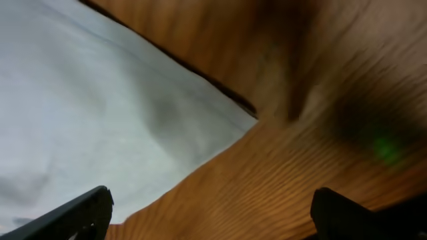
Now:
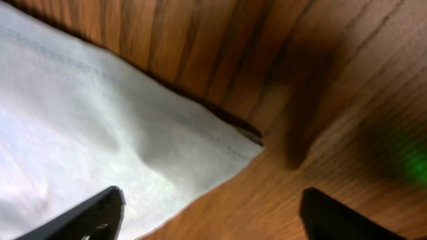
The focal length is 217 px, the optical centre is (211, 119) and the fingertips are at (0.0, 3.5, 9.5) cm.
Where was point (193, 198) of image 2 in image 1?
[190, 171]
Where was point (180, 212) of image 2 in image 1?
[176, 186]
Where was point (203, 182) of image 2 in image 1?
[202, 155]
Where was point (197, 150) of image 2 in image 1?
[199, 123]
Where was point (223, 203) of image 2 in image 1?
[216, 177]
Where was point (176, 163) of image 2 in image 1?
[178, 136]
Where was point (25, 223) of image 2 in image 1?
[22, 199]
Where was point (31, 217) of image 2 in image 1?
[30, 191]
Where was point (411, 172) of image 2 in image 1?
[374, 145]
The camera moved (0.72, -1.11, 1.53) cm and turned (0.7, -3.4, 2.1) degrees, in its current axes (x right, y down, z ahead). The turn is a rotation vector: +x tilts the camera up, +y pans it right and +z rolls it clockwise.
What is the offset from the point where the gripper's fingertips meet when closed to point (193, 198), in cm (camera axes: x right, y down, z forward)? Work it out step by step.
In image 1: (190, 171)
Lens distortion: small
Corrected for the turn = (190, 171) rotated by (-0.7, 3.4, -2.1) degrees = (205, 174)
Disparity in y = 174 - 198 = -24 px
Pixels from centre = 174 - 119 = 55 px
Depth = (focal length * move down - pixels from centre * move ahead) / disparity = (217 * (-1.11) - 55 * 1.53) / (-24) = (-240.87 - 84.15) / (-24) = -325.02 / (-24) = 13.5 cm
Right of the camera = (x - centre x) * depth / focal length = (193 - 211) * 13.5 / 217 = -1.1 cm
Down from the camera = (y - centre y) * depth / focal length = (198 - 119) * 13.5 / 217 = 4.9 cm
Offset = (right, down, depth) - fingertips = (-1.1, 4.9, 13.5) - (0.0, 3.5, 9.5) = (-1.1, 1.4, 4.0) cm
Between the fingers? no
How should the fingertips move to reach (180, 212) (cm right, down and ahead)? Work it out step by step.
In image 1: (176, 186)
Lens distortion: small
Corrected for the turn = (176, 186) rotated by (-0.7, 3.4, -2.1) degrees = (191, 189)
Disparity in y = 189 - 212 = -23 px
Pixels from centre = 189 - 119 = 70 px
Depth = (focal length * move down - pixels from centre * move ahead) / disparity = (217 * (-1.11) - 70 * 1.53) / (-23) = (-240.87 - 107.1) / (-23) = -347.97 / (-23) = 15.1 cm
Right of the camera = (x - centre x) * depth / focal length = (180 - 211) * 15.1 / 217 = -2.2 cm
Down from the camera = (y - centre y) * depth / focal length = (212 - 119) * 15.1 / 217 = 6.5 cm
Offset = (right, down, depth) - fingertips = (-2.2, 6.5, 15.1) - (0.0, 3.5, 9.5) = (-2.2, 3.0, 5.6) cm
Between the fingers? no
